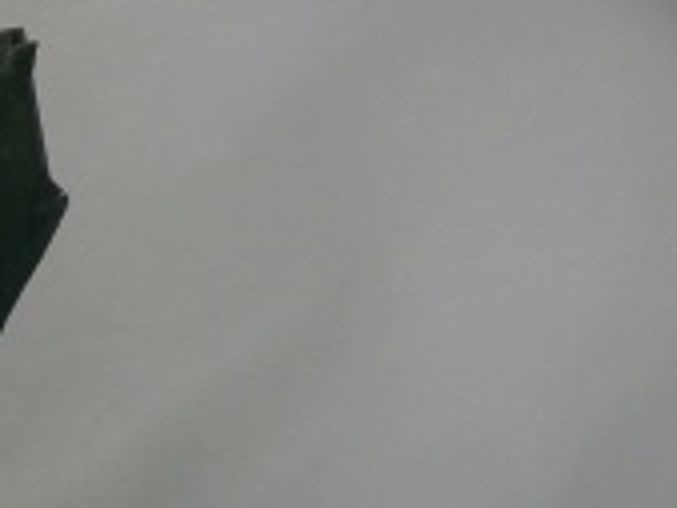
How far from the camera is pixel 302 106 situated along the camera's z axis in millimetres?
210

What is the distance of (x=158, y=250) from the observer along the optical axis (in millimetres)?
189

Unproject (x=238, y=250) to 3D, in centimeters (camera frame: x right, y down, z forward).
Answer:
(-2.2, -0.1, 19.3)

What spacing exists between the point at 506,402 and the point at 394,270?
0.123 feet

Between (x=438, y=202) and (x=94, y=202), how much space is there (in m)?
0.080

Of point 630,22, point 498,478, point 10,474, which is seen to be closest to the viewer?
point 10,474

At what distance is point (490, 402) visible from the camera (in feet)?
0.634

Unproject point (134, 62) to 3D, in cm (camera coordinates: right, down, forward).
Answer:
(-4.9, -4.6, 20.4)

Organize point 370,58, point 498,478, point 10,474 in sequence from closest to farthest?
point 10,474
point 498,478
point 370,58

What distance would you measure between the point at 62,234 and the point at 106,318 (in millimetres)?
21

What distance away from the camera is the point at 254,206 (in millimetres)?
198

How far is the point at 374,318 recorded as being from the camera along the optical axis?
0.637 ft

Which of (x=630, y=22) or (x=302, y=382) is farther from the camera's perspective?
(x=630, y=22)

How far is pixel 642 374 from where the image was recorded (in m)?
0.204

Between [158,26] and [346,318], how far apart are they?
8.5 cm

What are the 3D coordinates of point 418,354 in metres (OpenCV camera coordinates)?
(0.017, 0.021, 0.193)

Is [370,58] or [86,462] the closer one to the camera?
[86,462]

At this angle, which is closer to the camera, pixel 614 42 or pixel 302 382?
pixel 302 382

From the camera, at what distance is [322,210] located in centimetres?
20.1

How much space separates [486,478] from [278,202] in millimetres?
74

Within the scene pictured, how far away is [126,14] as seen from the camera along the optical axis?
0.208m

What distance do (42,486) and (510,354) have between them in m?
0.101

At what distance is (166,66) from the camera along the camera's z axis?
8.09 inches
